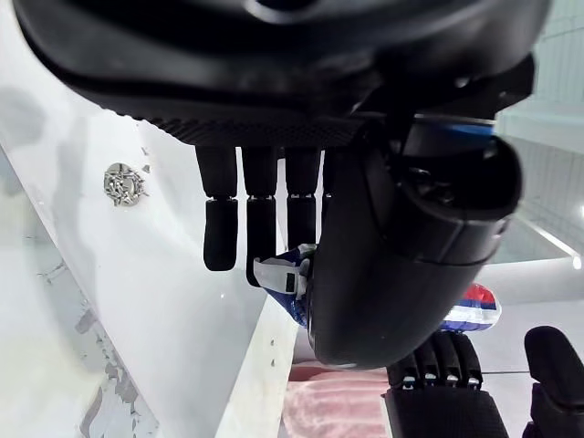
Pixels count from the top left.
deeper of the point at (377,335) and the point at (501,67): point at (377,335)
range to the point at (343,357) (mm): 82
nearer the camera, the point at (359,330) or the point at (77,134): point at (359,330)
sensor-to-point at (195,125) distance (mm): 77
